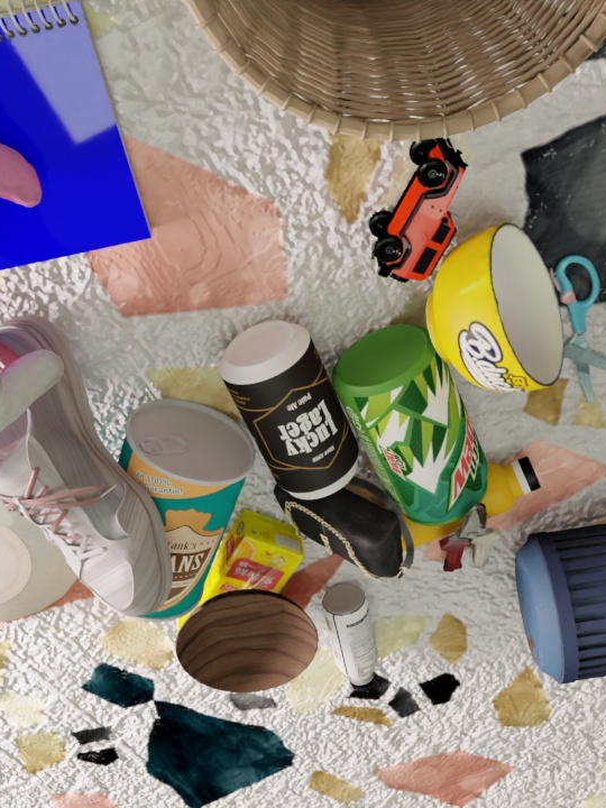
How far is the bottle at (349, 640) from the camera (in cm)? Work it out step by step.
Opposite edges: (339, 581), (364, 685)
True size ~ 9.8 cm
Size in pixels = sqrt((364 - 339)**2 + (685 - 581)**2) = 107 px
Focal length ~ 1030 px
Distance = focal length * true size / size in pixels = 1030 * 9.8 / 107 = 94.3 cm
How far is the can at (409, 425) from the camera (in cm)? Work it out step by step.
Opposite edges: (372, 331), (457, 522)
True size ~ 15.9 cm
Size in pixels = sqrt((457 - 372)**2 + (522 - 331)**2) = 209 px
Distance = focal length * true size / size in pixels = 1030 * 15.9 / 209 = 78.4 cm
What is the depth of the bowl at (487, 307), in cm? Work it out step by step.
Opposite edges: (503, 224), (504, 392)
True size ~ 11.8 cm
Size in pixels = sqrt((504 - 503)**2 + (392 - 224)**2) = 168 px
Distance = focal length * true size / size in pixels = 1030 * 11.8 / 168 = 72.3 cm
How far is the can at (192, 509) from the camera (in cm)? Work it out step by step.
Opposite edges: (223, 413), (146, 615)
True size ~ 16.9 cm
Size in pixels = sqrt((223 - 146)**2 + (615 - 413)**2) = 216 px
Distance = focal length * true size / size in pixels = 1030 * 16.9 / 216 = 80.6 cm
